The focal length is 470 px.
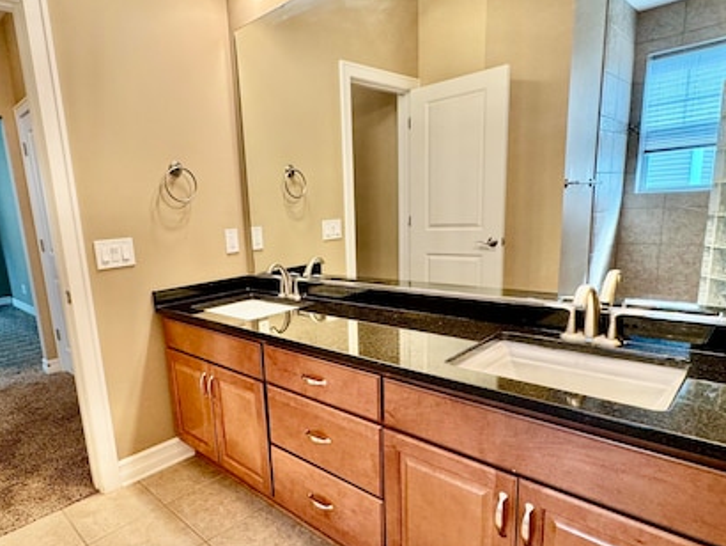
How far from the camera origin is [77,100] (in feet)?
6.05

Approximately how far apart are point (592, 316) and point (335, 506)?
1.00 metres

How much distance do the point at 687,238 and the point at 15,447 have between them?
3.19 meters

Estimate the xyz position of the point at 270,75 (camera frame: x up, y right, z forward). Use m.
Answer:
(0.96, -0.48, 2.34)

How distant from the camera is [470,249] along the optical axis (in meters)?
1.84

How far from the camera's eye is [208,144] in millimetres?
2290

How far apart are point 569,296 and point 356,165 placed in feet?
3.48

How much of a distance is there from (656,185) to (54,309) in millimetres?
4055

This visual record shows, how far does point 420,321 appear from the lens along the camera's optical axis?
1763mm

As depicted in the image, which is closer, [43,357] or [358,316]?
[358,316]

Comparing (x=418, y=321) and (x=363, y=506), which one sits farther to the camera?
(x=418, y=321)

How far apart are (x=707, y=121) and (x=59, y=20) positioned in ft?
7.22

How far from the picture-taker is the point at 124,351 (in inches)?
80.1

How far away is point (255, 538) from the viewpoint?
5.62 ft

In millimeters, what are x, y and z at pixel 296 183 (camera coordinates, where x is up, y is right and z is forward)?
(441, -353, 2373)

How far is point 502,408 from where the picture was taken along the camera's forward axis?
111 cm

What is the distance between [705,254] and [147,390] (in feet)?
7.16

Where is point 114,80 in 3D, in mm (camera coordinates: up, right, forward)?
(821, -1081, 1953)

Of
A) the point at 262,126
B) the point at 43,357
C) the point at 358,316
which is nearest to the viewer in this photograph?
the point at 358,316

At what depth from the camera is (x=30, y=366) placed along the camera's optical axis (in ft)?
12.1

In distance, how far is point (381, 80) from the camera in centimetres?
201

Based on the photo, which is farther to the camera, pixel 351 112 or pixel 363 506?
pixel 351 112

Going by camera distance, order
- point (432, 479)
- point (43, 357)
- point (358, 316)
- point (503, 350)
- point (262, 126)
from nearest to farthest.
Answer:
point (432, 479) < point (503, 350) < point (358, 316) < point (262, 126) < point (43, 357)
